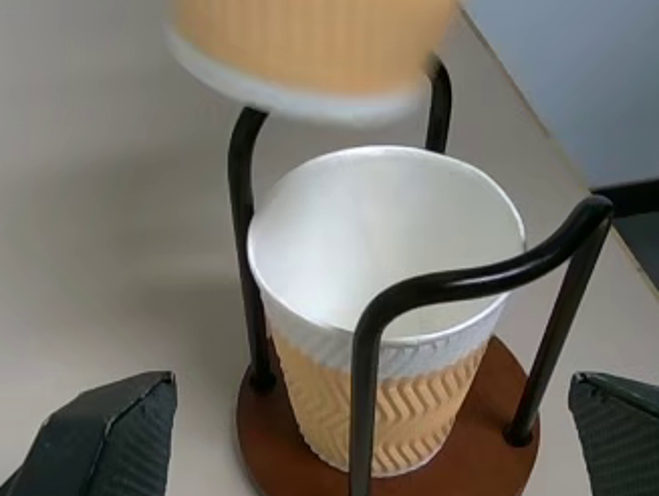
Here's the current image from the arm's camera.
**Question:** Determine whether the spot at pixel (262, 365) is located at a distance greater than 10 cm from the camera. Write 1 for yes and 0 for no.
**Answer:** 1

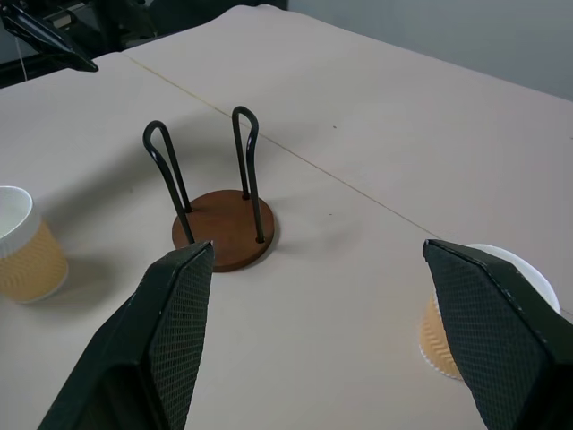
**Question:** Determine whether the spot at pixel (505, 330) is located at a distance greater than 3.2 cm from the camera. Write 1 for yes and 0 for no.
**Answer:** 1

